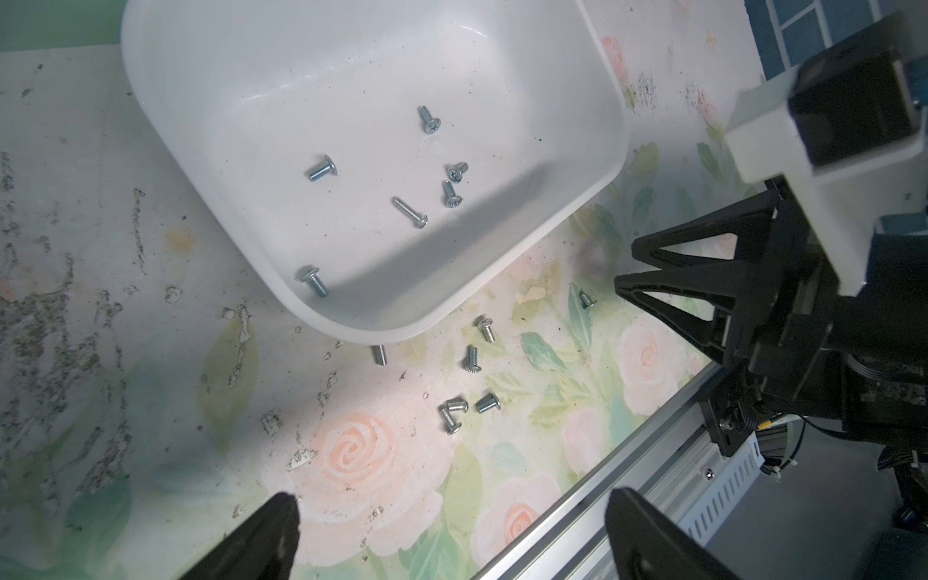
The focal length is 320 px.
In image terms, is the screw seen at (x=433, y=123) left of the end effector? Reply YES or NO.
YES
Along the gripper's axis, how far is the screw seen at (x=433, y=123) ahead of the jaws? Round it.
About 0.19 meters
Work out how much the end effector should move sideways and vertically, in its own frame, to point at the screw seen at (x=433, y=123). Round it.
0.01 meters to the left / 0.09 meters up
